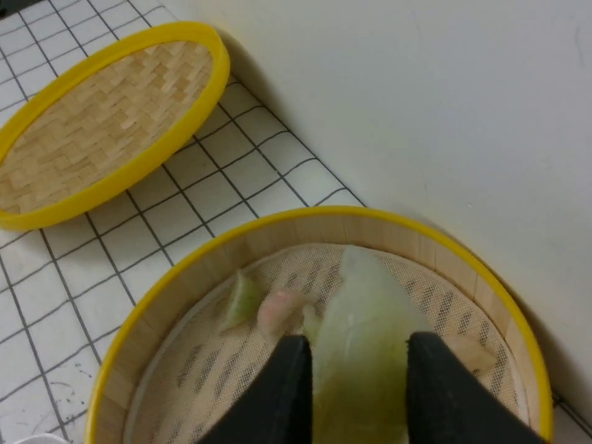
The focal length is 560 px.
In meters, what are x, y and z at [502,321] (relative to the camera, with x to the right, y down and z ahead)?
(0.120, 0.058, 0.317)

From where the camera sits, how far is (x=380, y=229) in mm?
370

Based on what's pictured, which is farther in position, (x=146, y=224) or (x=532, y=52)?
(x=146, y=224)

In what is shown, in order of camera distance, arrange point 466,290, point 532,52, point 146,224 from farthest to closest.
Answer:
point 146,224, point 466,290, point 532,52

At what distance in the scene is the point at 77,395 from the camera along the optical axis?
0.376 meters

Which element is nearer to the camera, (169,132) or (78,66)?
(169,132)

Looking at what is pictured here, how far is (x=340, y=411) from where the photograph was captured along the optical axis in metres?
0.107

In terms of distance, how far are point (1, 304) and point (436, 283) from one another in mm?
319

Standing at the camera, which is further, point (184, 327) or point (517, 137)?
point (184, 327)

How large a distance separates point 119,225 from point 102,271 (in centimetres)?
4.4

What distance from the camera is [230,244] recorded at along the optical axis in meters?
0.383

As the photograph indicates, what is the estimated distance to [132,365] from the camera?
1.139 feet

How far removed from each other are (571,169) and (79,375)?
33.0 centimetres

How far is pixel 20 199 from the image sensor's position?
468mm

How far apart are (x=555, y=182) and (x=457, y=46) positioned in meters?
0.067

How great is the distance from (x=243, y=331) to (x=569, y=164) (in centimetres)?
23.1

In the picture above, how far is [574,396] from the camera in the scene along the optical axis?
310 millimetres

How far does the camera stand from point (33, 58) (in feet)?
2.047

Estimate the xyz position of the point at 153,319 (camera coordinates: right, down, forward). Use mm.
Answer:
(-90, 62, 362)

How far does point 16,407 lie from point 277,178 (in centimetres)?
24.9

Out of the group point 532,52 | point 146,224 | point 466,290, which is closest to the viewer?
point 532,52

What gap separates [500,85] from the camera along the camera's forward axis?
21.3cm

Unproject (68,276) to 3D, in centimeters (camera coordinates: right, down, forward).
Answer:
(-17.4, 4.2, 44.1)
